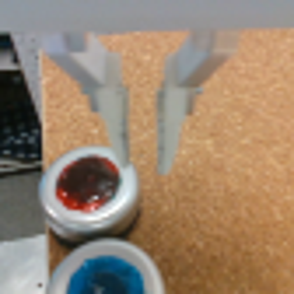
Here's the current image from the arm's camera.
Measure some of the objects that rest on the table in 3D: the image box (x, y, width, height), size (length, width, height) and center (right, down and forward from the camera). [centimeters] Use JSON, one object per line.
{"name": "silver jar with red contents", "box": [38, 147, 102, 95], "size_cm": [6.3, 6.1, 4.1], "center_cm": [-3.8, 3.5, 25.5]}

